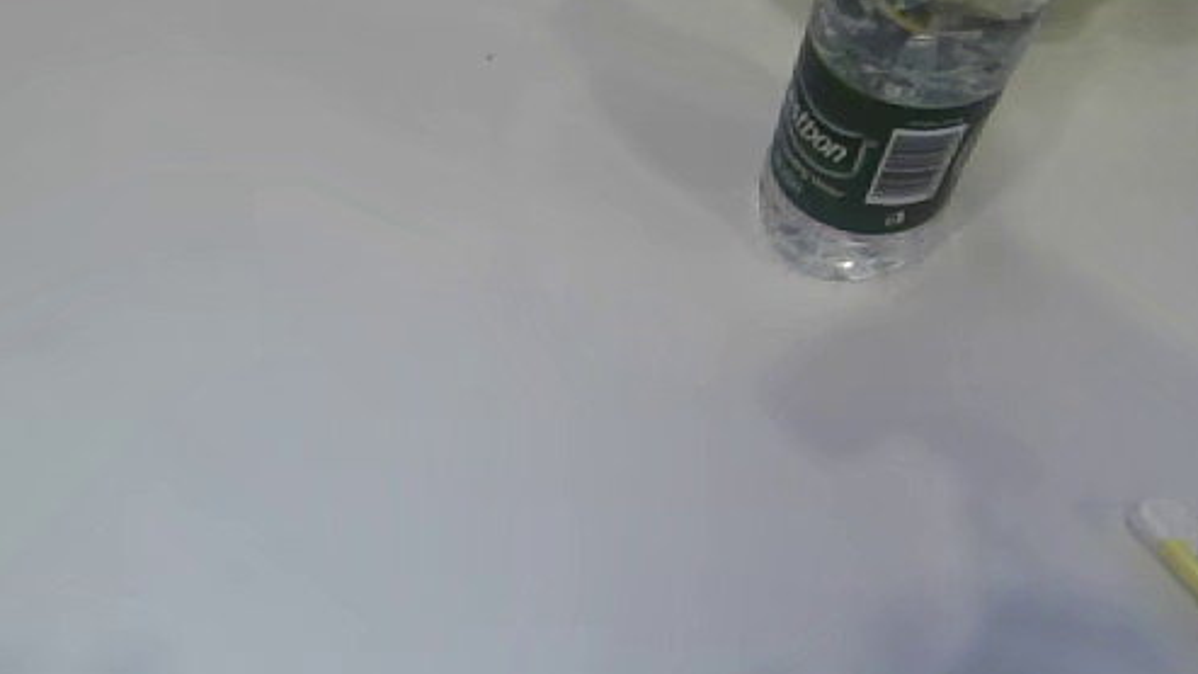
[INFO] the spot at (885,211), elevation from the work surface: 37 millimetres.
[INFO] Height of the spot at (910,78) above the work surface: 86 millimetres.
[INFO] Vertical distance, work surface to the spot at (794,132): 49 millimetres.
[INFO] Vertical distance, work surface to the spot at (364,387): 0 millimetres.
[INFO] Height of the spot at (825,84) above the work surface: 73 millimetres.
